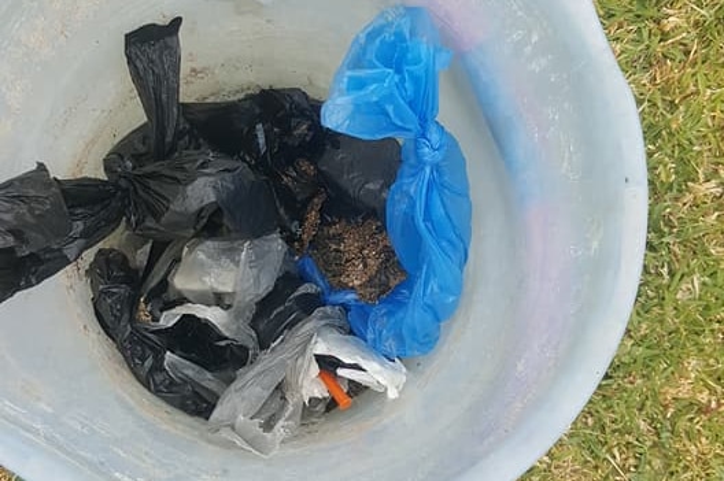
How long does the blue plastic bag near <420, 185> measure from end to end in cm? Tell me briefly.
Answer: Somewhere around 21.3 centimeters.
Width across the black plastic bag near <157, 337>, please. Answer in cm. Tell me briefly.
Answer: 5.1 centimeters wide.
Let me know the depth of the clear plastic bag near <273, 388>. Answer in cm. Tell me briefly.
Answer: Somewhere near 96.7 centimeters.
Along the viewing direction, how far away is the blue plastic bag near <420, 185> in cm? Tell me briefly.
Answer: I'd estimate 92.3 centimeters.
